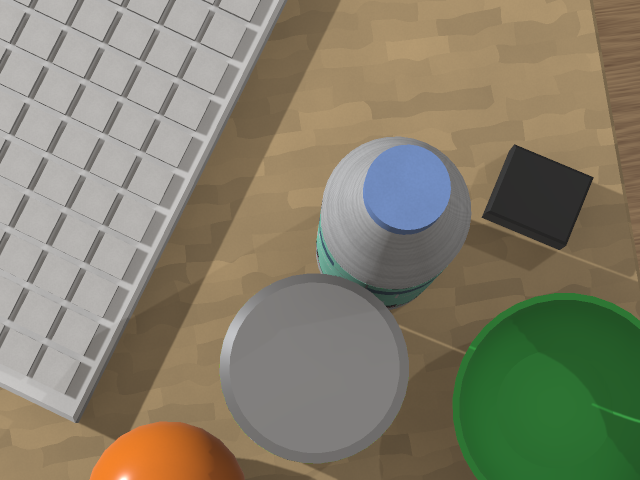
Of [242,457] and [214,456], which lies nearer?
[214,456]

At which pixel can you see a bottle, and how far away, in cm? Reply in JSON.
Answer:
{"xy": [392, 218], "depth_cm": 52.1}

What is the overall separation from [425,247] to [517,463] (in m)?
0.170

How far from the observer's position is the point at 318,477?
687 mm

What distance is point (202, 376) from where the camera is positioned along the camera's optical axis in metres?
0.691

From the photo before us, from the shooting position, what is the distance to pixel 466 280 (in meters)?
0.700

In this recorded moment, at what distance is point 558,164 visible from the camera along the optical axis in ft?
2.256

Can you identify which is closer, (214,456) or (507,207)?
(214,456)

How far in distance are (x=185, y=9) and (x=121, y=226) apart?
0.344ft

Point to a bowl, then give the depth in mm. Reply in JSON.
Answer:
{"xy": [552, 392], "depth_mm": 690}

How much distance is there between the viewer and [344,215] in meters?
0.559

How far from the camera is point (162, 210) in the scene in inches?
27.03

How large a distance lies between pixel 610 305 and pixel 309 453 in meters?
0.165

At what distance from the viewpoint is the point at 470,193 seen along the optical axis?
0.705m

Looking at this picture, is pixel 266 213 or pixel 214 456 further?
pixel 266 213

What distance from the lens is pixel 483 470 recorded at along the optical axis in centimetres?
66.4

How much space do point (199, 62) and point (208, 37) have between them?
1.2cm

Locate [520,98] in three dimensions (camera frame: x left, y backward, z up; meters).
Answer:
(-0.095, -0.711, 0.067)

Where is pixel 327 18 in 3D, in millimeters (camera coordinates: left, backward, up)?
(-4, -714, 105)
